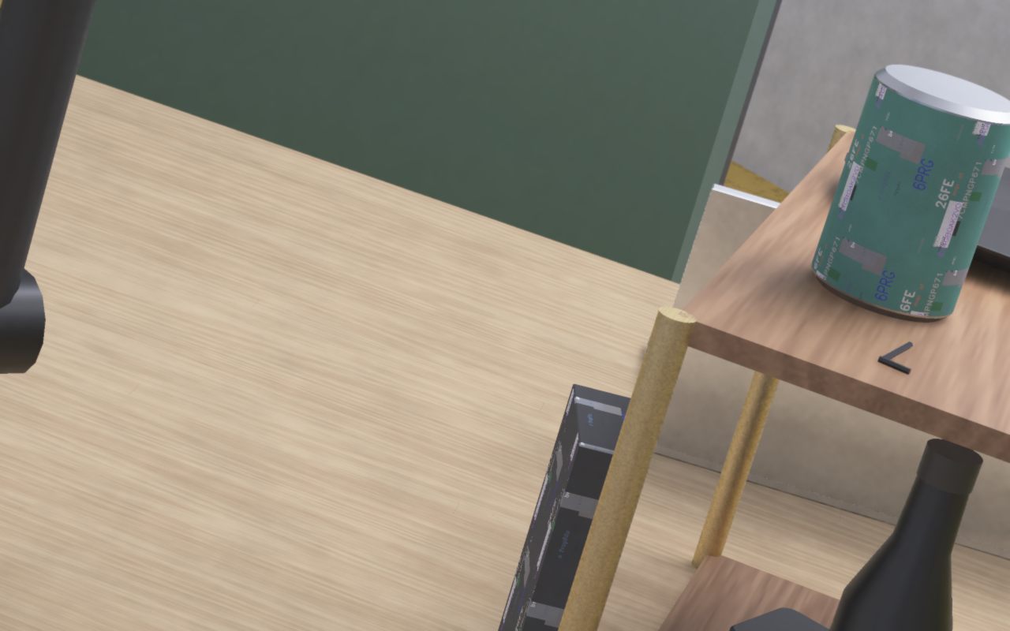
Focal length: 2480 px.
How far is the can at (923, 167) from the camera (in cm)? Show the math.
Real size ~ 12.3 cm
Endpoints: (876, 311), (954, 76)
Apparent size = sqrt((954 - 876)**2 + (311 - 76)**2) = 248 px
Distance = focal length * real size / apparent size = 2480 * 12.3 / 248 = 123.0 cm
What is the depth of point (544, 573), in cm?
132.7
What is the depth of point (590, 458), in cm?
130.6
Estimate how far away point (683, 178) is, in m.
2.58
